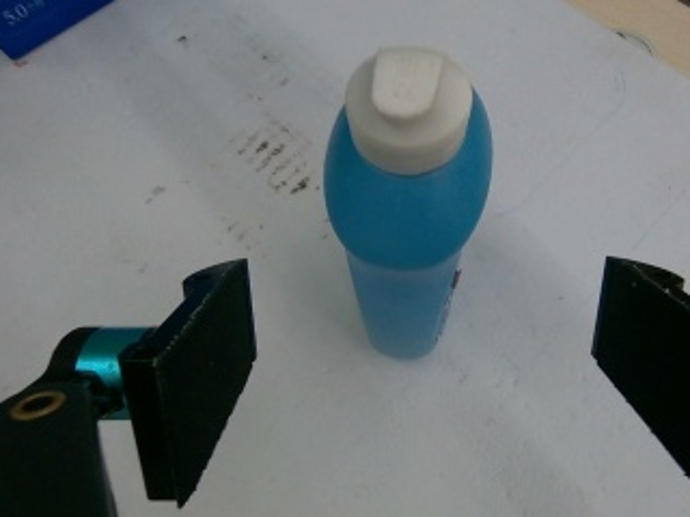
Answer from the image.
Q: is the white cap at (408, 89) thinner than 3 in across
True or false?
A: true
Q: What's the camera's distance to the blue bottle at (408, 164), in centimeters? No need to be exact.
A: approx. 12 cm
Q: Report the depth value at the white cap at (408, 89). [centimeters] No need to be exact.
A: approx. 11 cm
